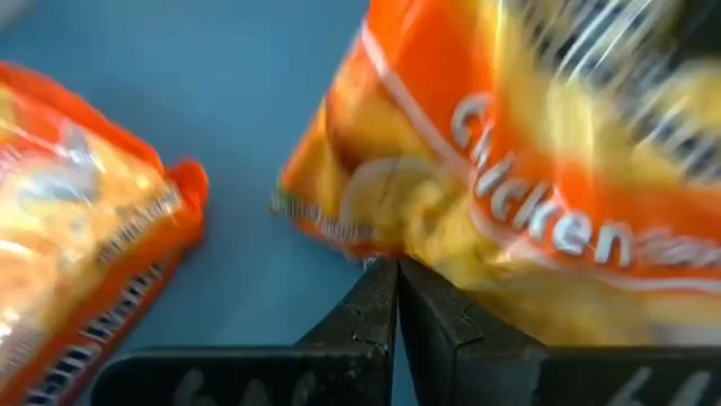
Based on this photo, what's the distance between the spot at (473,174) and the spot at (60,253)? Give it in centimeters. Roughly 11.3cm
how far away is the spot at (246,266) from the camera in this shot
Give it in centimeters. Roughly 12.4cm
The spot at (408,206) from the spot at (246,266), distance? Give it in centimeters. Roughly 6.3cm
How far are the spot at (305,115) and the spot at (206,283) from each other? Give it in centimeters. Roughly 7.4cm
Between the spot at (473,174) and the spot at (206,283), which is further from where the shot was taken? The spot at (206,283)
